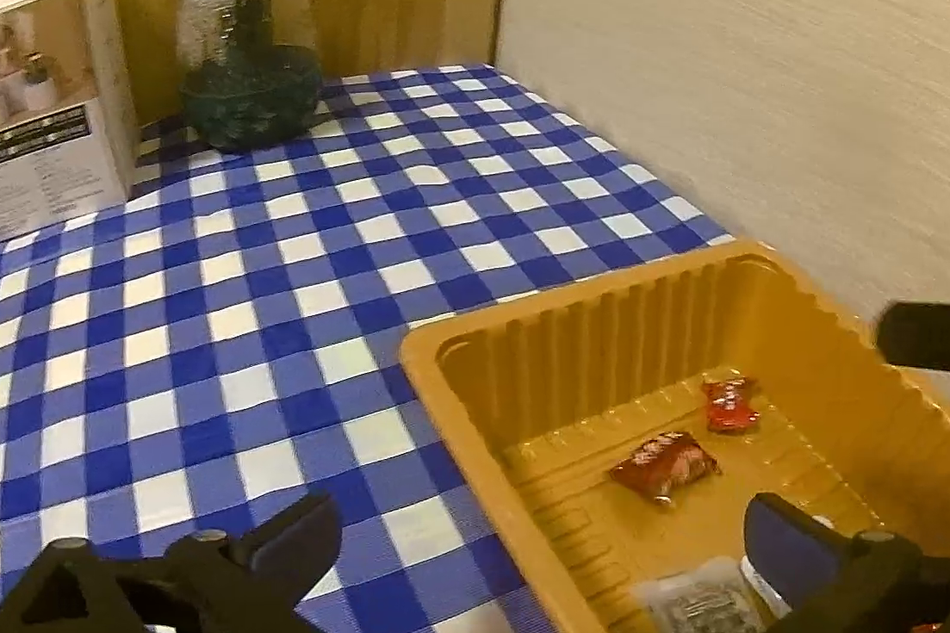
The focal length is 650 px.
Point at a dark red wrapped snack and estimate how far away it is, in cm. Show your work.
Pixel: (662, 466)
Edges: (645, 441), (677, 489)
Size in pixels = √((677 - 645)² + (489 - 441)²) = 58 px
Physical size ≈ 2.7 cm
Depth = focal length · physical size / size in pixels = 650 · 2.7 / 58 = 30.3 cm
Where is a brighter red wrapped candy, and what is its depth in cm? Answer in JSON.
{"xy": [729, 403], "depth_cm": 31.9}
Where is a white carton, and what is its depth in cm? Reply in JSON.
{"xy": [36, 91], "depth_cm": 32.7}
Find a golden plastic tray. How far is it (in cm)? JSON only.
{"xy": [467, 358], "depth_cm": 26.8}
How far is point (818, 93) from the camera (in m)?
0.37
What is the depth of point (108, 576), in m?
0.07
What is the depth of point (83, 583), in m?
0.07
